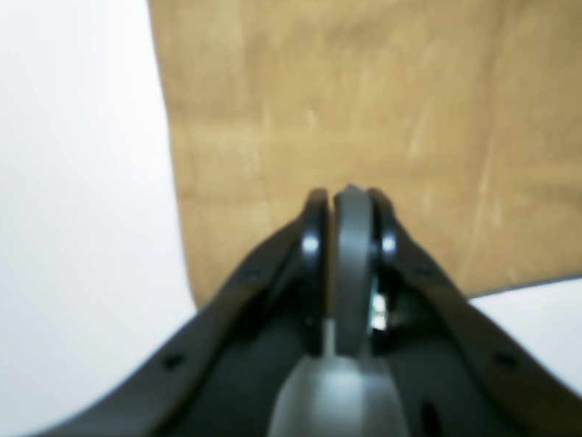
Q1. What's the camera depth reading for the T-shirt seen at (x=468, y=116), in centimeters? Round it.
A1. It's roughly 13cm from the lens.

Q2. Estimate how far from the lens the spot at (x=492, y=262) is. Use centimeters. Round it.
A2. The camera is 13cm from the spot at (x=492, y=262).

Q3. How far are the T-shirt seen at (x=468, y=116) and the spot at (x=362, y=102) from each other, in centimeters? Round it.
A3. My estimate is 4cm.

